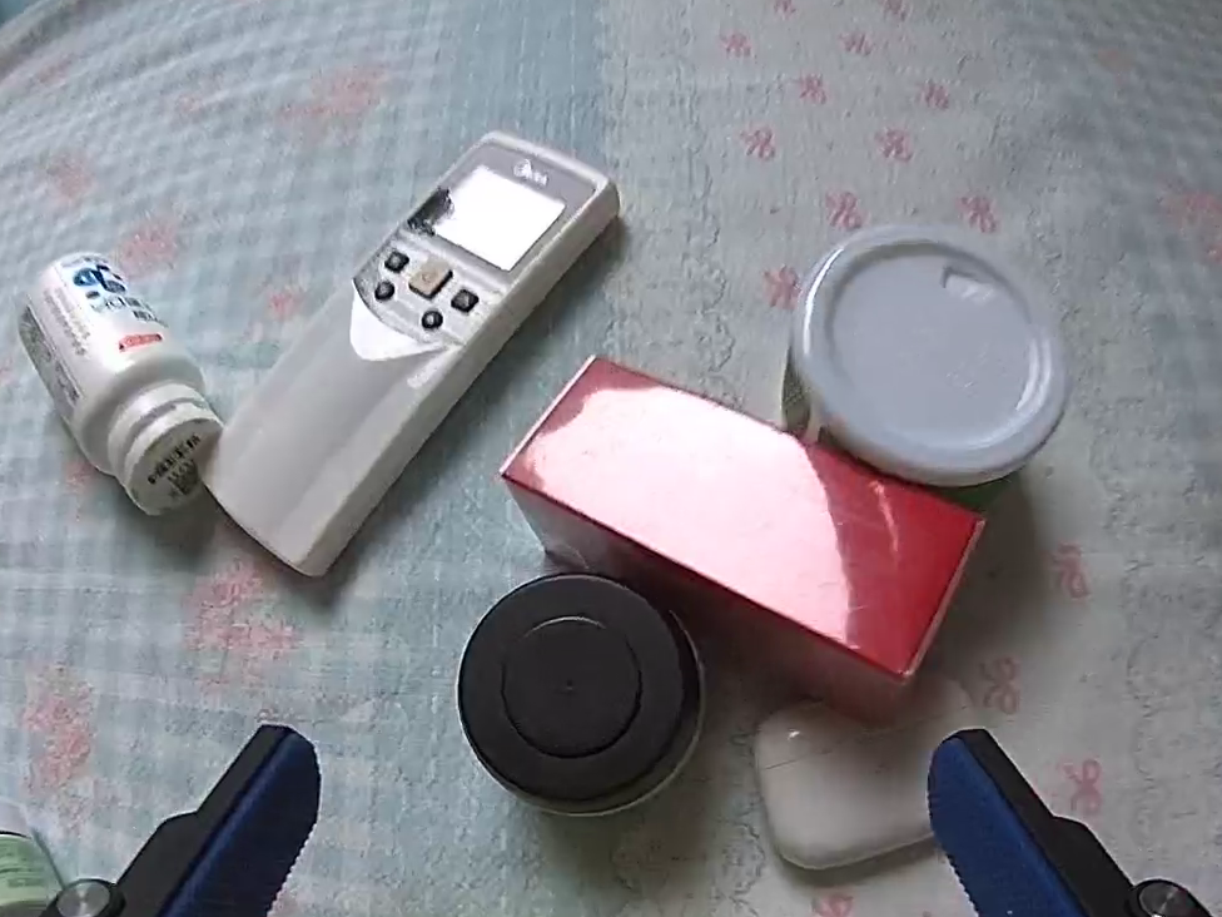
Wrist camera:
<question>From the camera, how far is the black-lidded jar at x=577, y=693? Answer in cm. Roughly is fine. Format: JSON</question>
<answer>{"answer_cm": 16}</answer>
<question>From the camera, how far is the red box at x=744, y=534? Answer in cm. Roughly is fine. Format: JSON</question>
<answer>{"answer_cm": 16}</answer>
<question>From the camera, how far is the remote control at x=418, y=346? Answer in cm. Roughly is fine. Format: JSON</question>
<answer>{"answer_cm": 21}</answer>
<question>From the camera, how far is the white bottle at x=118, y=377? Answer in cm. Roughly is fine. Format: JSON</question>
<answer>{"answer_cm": 20}</answer>
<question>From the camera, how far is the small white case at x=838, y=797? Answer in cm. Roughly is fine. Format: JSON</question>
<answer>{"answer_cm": 17}</answer>
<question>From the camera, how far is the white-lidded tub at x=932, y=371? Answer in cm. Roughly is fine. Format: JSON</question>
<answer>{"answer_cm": 16}</answer>
